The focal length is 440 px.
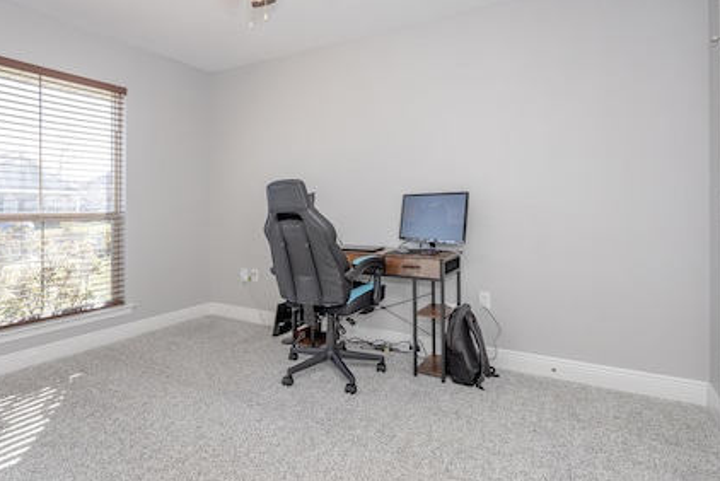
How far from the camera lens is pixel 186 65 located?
3.91 meters

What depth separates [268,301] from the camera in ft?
13.2

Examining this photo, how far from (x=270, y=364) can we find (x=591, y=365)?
79.2 inches

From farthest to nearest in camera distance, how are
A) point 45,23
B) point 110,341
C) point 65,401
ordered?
point 110,341
point 45,23
point 65,401

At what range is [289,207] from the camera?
2485 mm

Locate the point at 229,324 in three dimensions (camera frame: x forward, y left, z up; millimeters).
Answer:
(3949, 1229, -774)

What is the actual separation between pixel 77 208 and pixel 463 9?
316 cm

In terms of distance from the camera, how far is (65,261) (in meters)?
3.01

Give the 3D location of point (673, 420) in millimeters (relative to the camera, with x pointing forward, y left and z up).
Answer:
(2435, -1523, -885)

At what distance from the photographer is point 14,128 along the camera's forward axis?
2645 millimetres

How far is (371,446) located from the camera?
2046mm

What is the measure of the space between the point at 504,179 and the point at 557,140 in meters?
0.38

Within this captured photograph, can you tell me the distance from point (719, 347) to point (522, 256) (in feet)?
3.32

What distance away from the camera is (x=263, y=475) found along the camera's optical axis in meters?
1.78

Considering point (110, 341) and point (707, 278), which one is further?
point (110, 341)

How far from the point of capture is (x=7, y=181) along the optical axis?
261 centimetres

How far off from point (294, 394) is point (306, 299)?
0.55 meters

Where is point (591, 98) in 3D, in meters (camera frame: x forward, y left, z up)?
(2.79, -1.35, 0.86)

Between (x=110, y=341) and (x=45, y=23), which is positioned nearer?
(x=45, y=23)

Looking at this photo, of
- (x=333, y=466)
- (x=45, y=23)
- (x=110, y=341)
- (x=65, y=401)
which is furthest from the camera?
(x=110, y=341)

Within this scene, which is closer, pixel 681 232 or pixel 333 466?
pixel 333 466

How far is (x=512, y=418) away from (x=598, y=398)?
0.62 metres

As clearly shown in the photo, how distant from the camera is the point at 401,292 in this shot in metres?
3.42
